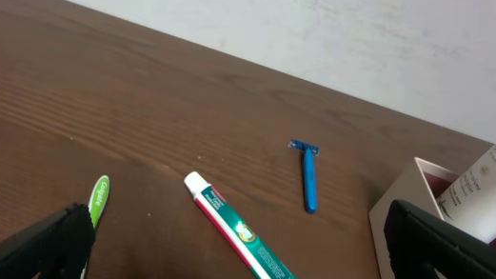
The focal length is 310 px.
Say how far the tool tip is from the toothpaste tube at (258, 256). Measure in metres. That's about 0.183 m.
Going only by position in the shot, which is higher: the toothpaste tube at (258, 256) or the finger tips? The finger tips are higher in the shot.
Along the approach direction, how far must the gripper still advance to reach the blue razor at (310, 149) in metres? 0.268 m from the fingertips.
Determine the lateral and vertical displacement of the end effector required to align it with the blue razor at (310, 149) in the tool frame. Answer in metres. It's 0.102 m right and 0.153 m down.
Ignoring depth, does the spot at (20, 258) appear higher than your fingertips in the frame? No.
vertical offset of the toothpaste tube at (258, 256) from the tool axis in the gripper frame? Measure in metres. Move the gripper 0.149 m down.
